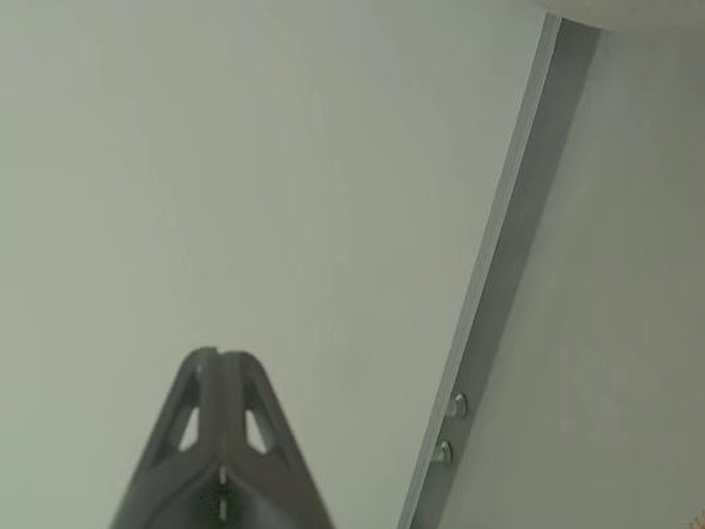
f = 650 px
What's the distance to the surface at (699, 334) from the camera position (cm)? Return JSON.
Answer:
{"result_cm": 61.8}
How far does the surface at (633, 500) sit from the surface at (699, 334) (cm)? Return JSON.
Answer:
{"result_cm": 17.3}
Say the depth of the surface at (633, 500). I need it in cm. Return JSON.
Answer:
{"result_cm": 66.5}
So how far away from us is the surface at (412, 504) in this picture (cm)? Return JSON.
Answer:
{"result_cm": 95.1}
